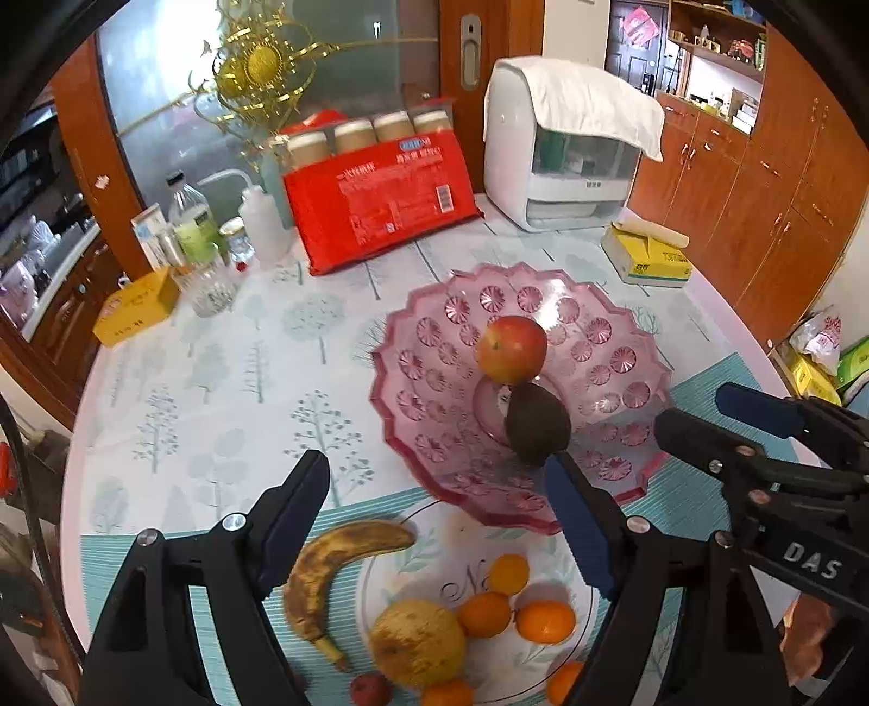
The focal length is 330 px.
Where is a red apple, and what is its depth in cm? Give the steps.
Location: (511, 349)
Endpoints: (503, 384), (520, 316)
Apparent span = √((520 - 503)² + (384 - 316)²) = 70 px
Physical span ≈ 6.6 cm
Distance = focal length · physical span / apparent span = 330 · 6.6 / 70 = 31.1 cm
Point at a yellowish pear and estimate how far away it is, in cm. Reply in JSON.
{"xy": [417, 644], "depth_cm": 15.7}
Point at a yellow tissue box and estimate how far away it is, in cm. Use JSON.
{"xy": [647, 256], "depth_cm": 40.7}
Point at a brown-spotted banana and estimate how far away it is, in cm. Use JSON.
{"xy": [326, 565], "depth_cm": 21.5}
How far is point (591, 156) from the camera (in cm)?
40.9
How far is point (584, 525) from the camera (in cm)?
7.9
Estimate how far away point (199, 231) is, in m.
0.407
